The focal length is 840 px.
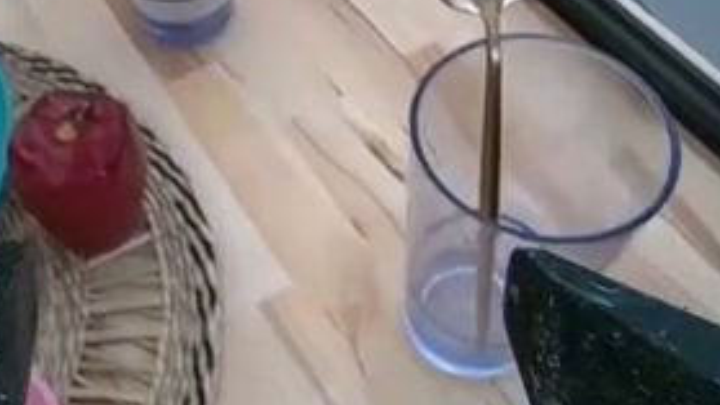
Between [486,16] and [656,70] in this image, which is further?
[656,70]

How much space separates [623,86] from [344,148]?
187 mm

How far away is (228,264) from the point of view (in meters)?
0.42

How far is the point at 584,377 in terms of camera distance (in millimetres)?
95

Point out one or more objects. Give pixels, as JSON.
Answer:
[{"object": "clear glass", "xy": [530, 197]}]

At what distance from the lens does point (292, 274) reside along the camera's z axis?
0.42 metres

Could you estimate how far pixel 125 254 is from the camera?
415 mm

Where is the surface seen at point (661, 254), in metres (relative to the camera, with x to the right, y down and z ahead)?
(0.143, 0.024, 0.440)

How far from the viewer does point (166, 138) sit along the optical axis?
46.0 centimetres

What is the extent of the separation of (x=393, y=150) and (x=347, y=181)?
0.107 feet

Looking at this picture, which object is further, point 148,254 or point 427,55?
point 427,55

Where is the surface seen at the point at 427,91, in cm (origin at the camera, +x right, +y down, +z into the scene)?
(2.2, -4.0, 30.3)

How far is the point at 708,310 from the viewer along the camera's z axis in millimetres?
426

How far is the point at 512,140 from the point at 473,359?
0.10m

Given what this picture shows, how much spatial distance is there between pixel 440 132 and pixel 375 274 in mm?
125

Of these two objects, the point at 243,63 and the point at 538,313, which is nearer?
the point at 538,313

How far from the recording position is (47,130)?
1.177 ft

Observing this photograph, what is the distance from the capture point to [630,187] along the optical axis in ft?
1.01
